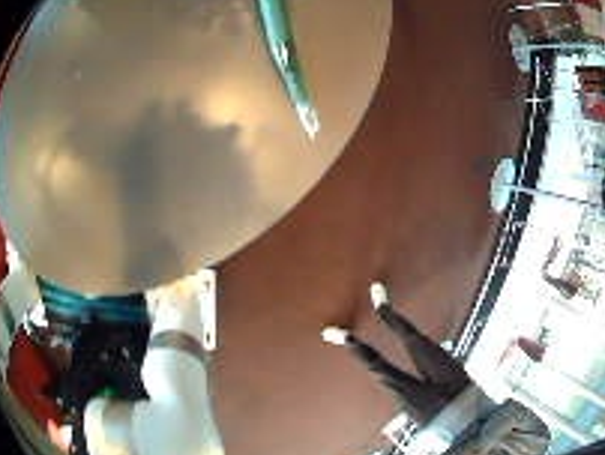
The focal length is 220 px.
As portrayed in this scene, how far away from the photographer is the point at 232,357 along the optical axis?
51.93 inches

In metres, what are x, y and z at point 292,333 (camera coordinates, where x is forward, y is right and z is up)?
(1.411, -0.094, -0.688)

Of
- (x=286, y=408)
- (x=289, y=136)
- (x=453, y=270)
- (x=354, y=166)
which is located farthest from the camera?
(x=453, y=270)

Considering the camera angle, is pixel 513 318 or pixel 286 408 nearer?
pixel 286 408

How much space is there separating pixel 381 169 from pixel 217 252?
1184 mm

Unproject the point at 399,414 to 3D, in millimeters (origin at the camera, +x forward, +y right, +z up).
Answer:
(2423, 1216, -2753)

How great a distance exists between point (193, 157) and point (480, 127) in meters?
2.162

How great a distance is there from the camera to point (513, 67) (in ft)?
4.502

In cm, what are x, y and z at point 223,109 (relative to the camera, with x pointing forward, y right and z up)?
(29.3, -11.6, 15.9)

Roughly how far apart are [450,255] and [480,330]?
138.5 cm

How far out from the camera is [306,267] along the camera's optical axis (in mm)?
1319

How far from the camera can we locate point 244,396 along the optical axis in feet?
4.686

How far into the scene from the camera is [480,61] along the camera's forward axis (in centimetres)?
125.1

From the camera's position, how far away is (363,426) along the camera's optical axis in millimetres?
2154

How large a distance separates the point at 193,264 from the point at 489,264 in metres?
2.968

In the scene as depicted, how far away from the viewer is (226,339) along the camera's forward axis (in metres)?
1.279

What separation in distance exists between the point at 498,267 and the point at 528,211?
789mm

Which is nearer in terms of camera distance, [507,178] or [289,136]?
[289,136]

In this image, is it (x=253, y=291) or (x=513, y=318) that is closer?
(x=253, y=291)

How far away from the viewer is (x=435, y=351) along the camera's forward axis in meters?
0.896

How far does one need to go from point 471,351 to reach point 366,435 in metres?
1.878

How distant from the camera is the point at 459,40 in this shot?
1144mm

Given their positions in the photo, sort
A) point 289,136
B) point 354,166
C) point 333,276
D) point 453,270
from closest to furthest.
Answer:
point 289,136
point 354,166
point 333,276
point 453,270
